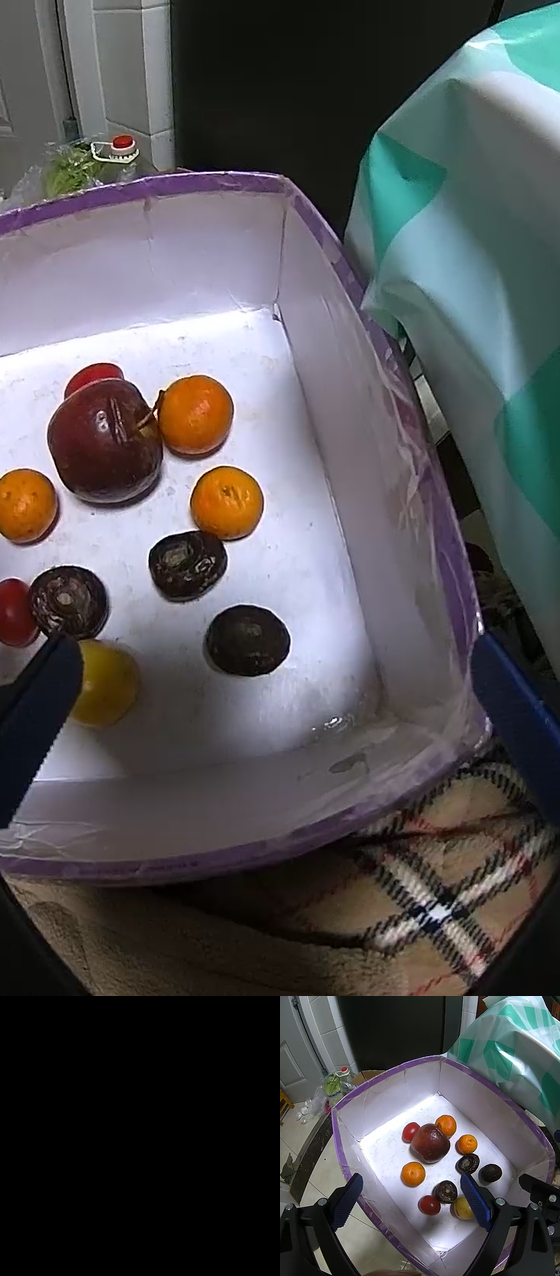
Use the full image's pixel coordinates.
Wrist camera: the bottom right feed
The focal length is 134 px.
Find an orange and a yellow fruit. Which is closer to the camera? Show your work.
Orange: pixel (413, 1174), depth ≈ 19.4 cm
Yellow fruit: pixel (462, 1208), depth ≈ 16.3 cm
Comparison: 16.3 < 19.4
Closer: yellow fruit
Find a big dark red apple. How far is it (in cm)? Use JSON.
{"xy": [430, 1143], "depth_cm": 19.1}
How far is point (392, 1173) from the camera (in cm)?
22.4
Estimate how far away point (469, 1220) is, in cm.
17.6
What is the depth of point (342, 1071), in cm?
63.2
